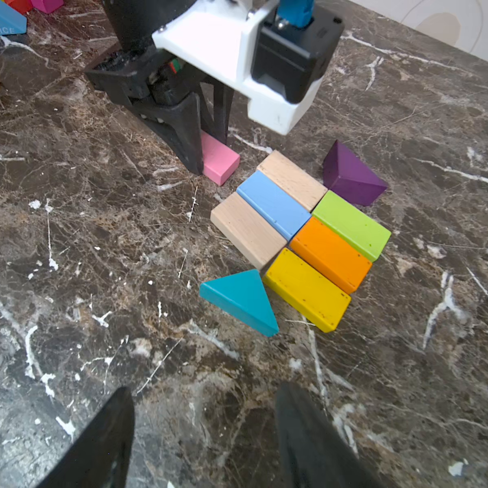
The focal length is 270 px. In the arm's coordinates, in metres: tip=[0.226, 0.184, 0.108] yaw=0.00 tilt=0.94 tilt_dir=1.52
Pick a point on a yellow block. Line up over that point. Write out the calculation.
Yellow block: pixel (307, 290)
Spot straight below the gripper: (198, 395)
Gap right in the image ≈ 0.078 m
Gap up in the image ≈ 0.065 m
Image right, in the arm's axes = (cos(yaw), sin(yaw)) = (cos(0.00), sin(0.00)) = (1.000, 0.000)
Image up, in the arm's axes = (-sin(yaw), cos(yaw)) = (0.000, 1.000)
Move = gap right * image right + gap up * image up = 0.078 * (1.000, 0.000) + 0.065 * (0.000, 1.000) = (0.078, 0.065) m
Goal = tip + move = (0.226, 0.184) + (0.078, 0.065) = (0.304, 0.249) m
Distance to move = sqrt(0.078^2 + 0.065^2) = 0.102 m
Lined up already (within 0.02 m)? 0.102 >= 0.02, so no
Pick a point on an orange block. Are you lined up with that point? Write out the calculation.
Orange block: pixel (318, 245)
Spot straight below the gripper: (198, 395)
Gap right in the image ≈ 0.092 m
Gap up in the image ≈ 0.100 m
Image right, in the arm's axes = (cos(yaw), sin(yaw)) = (cos(0.00), sin(0.00)) = (1.000, 0.000)
Image up, in the arm's axes = (-sin(yaw), cos(yaw)) = (0.000, 1.000)
Move = gap right * image right + gap up * image up = 0.092 * (1.000, 0.000) + 0.100 * (0.000, 1.000) = (0.092, 0.100) m
Goal = tip + move = (0.226, 0.184) + (0.092, 0.100) = (0.318, 0.284) m
Distance to move = sqrt(0.092^2 + 0.100^2) = 0.136 m
Lined up (within 0.02 m)? 0.136 >= 0.02, so no
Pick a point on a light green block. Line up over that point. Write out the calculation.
Light green block: pixel (359, 229)
Spot straight below the gripper: (198, 395)
Gap right in the image ≈ 0.129 m
Gap up in the image ≈ 0.114 m
Image right, in the arm's axes = (cos(yaw), sin(yaw)) = (cos(0.00), sin(0.00)) = (1.000, 0.000)
Image up, in the arm's axes = (-sin(yaw), cos(yaw)) = (0.000, 1.000)
Move = gap right * image right + gap up * image up = 0.129 * (1.000, 0.000) + 0.114 * (0.000, 1.000) = (0.129, 0.114) m
Goal = tip + move = (0.226, 0.184) + (0.129, 0.114) = (0.355, 0.298) m
Distance to move = sqrt(0.129^2 + 0.114^2) = 0.172 m
Lined up already (within 0.02 m)? 0.172 >= 0.02, so no
